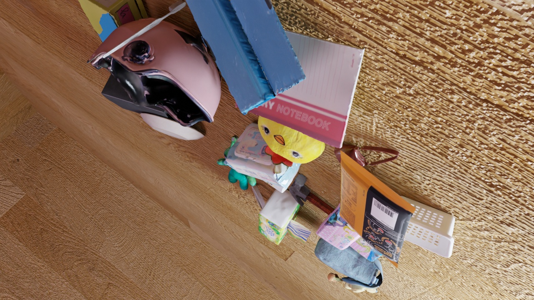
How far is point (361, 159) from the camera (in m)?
0.66
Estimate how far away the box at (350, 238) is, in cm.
87.4
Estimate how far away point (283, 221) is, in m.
1.04
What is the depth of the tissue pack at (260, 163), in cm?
81.2
